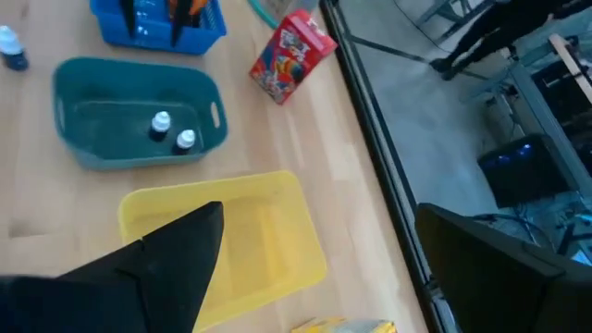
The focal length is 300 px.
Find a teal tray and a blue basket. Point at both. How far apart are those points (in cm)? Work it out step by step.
Teal tray: at (112, 92), depth: about 33.2 cm
Blue basket: at (198, 38), depth: about 39.2 cm
Difference in the image plane: about 11.5 cm
Depth difference = 39.2 - 33.2 = 6.0 cm
Distance = sqrt(difference in the image plane^2 + depth difference^2) = sqrt(11.5^2 + 6.0^2) = 13.0 cm
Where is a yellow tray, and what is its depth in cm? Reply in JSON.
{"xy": [270, 265], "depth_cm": 36.3}
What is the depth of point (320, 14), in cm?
65.1
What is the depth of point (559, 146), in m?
2.32
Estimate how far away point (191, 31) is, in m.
0.37
